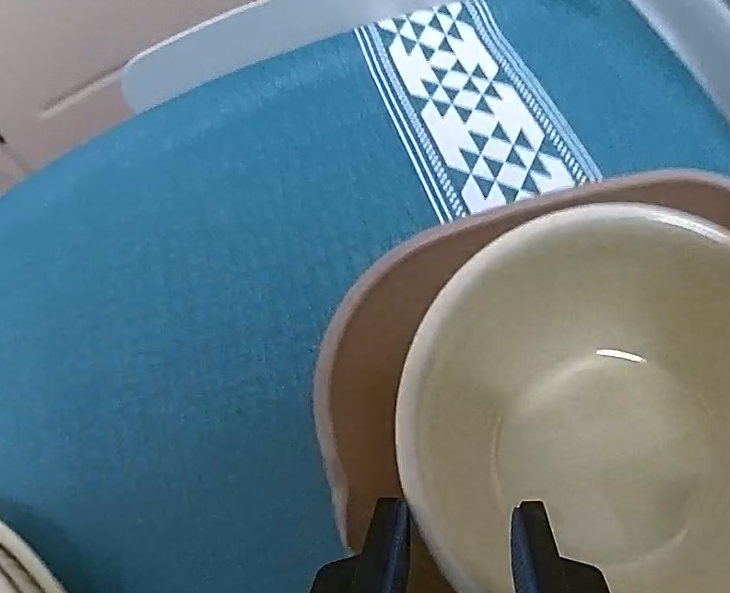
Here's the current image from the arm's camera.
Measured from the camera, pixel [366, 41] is 262 mm away.
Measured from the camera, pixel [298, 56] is 264 mm away.
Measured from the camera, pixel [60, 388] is 234 mm away.
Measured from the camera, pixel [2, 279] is 259 mm away.
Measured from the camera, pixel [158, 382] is 223 mm away.
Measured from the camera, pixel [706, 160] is 197 mm away.
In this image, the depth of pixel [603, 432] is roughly 145 mm.
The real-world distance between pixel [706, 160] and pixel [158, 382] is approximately 244 mm.
